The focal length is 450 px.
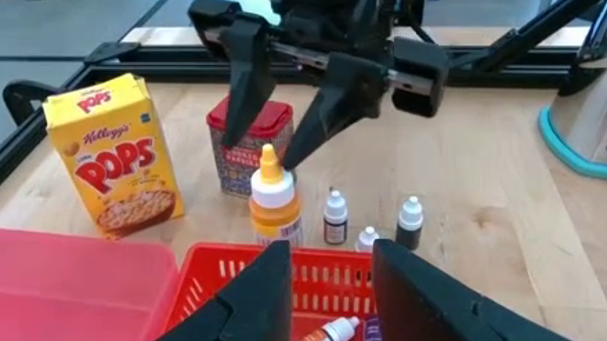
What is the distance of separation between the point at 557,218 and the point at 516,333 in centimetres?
35.6

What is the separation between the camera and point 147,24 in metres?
2.972

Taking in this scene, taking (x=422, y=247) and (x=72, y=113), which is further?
(x=422, y=247)

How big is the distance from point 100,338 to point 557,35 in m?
0.631

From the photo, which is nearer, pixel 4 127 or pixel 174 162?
pixel 174 162

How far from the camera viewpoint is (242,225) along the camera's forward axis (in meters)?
0.382

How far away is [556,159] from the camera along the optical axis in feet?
1.406

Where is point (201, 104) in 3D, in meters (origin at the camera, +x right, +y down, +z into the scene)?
(-0.123, -0.080, 0.536)

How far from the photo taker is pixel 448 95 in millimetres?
522

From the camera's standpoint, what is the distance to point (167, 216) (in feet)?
1.265

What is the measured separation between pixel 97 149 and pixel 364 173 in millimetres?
233

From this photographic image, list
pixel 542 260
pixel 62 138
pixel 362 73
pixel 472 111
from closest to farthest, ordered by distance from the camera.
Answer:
pixel 362 73, pixel 62 138, pixel 542 260, pixel 472 111

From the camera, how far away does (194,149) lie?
46.8 centimetres

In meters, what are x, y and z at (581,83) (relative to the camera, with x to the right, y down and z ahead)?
(0.254, -0.080, 0.417)

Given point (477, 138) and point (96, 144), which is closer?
point (96, 144)

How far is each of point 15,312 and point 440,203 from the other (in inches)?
13.65

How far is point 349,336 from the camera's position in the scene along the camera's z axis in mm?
287

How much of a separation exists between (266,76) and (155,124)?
0.299 feet

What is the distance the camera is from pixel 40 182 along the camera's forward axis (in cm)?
43.5

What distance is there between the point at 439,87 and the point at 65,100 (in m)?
0.253

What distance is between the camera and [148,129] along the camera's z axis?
32.9cm

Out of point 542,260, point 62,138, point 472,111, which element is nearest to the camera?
point 62,138

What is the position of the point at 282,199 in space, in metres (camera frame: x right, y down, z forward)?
(-0.013, 0.018, 0.279)
